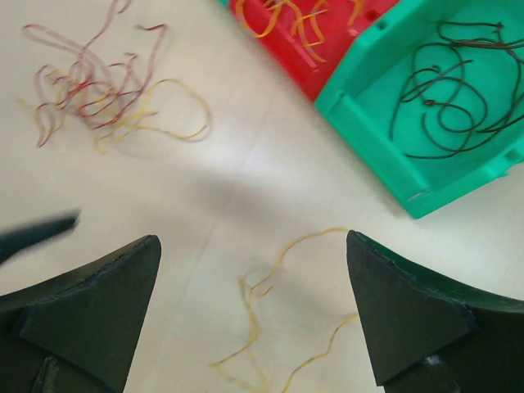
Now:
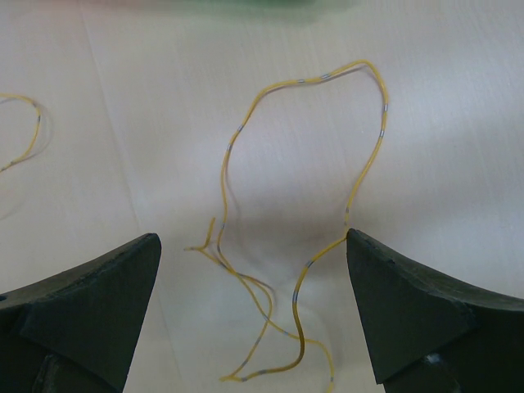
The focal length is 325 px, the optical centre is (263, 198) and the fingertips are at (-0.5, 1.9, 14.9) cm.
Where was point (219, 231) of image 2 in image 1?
[258, 282]
